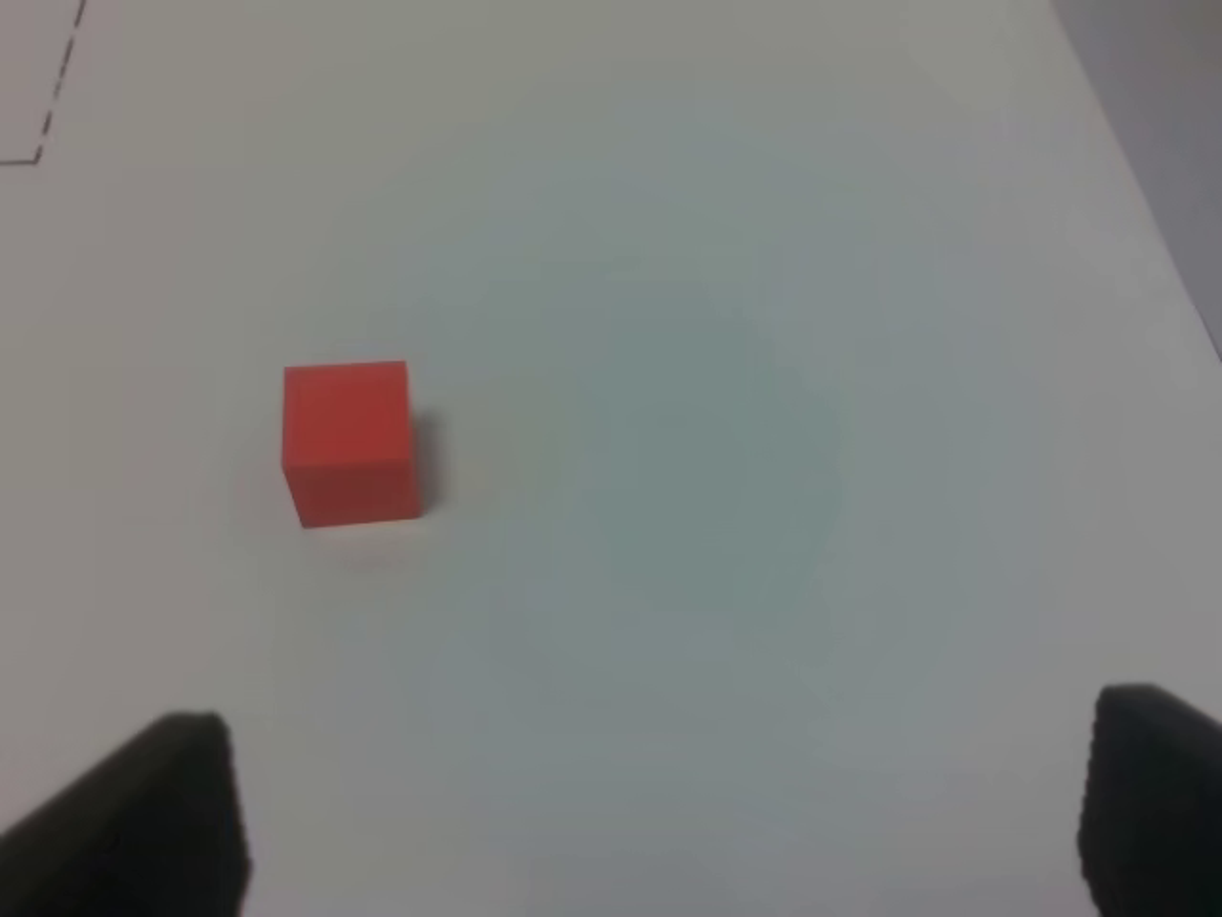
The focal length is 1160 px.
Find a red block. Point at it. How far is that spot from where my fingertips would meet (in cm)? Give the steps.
Where the fingertips would meet: pixel (639, 749), depth ≈ 12.0 cm
Red block: pixel (350, 467), depth ≈ 37.3 cm
Ahead = object depth - fingertip depth = 37.3 - 12.0 = 25.3 cm
Right of the fingertips ≈ -8.7 cm
Down from the fingertips ≈ -2.8 cm
Straight-line distance = sqrt(ahead^2 + right^2 + down^2) = sqrt(25.3^2 + (-8.7)^2 + (-2.8)^2) = 26.9 cm
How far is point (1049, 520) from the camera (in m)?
0.426
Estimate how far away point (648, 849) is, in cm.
34.3
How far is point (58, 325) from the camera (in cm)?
43.9
